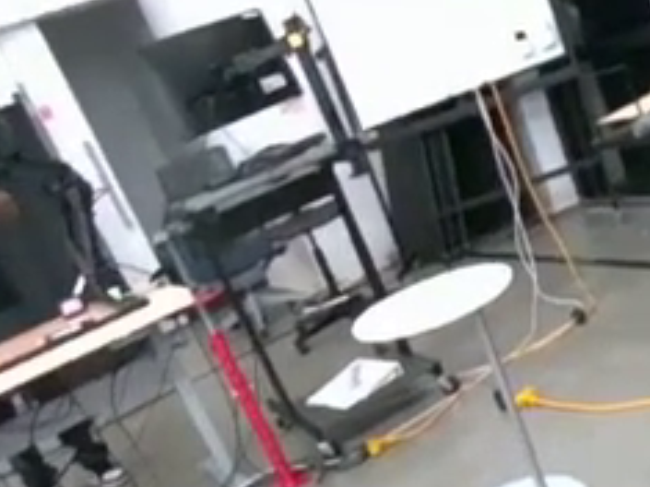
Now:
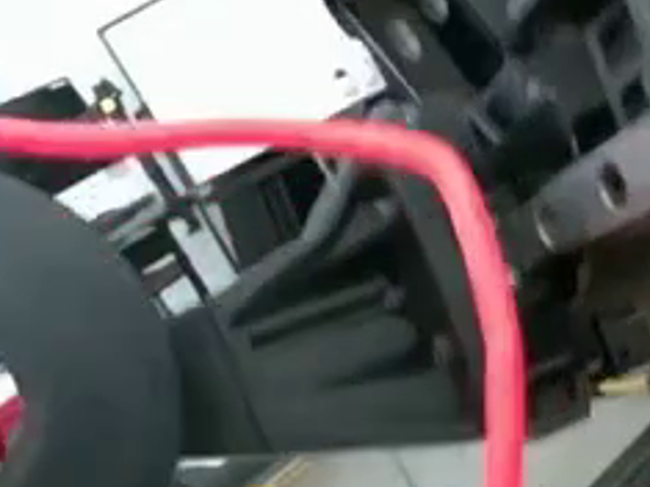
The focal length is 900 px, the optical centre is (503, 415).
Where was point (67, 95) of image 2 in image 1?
[257, 26]
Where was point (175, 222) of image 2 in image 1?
[340, 164]
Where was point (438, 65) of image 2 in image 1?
moved
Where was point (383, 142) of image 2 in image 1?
moved
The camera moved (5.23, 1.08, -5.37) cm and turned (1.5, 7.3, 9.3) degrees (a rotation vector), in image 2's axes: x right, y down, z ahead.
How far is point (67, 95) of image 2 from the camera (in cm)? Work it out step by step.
Same point in image 1: (257, 26)
Lens distortion: small
Without the rotation = (257, 26) rotated by (-1.5, -7.3, -9.3) degrees = (71, 91)
Shift in x = 71 − 67 = 4 px, too small to triangulate
Depth by eye ≈ 325.9 cm
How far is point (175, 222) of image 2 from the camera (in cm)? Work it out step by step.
Same point in image 1: (340, 164)
Lens distortion: small
Without the rotation = (340, 164) rotated by (-1.5, -7.3, -9.3) degrees = (182, 221)
Shift in x = 182 − 175 = 7 px, too small to triangulate
Depth by eye ≈ 340.2 cm
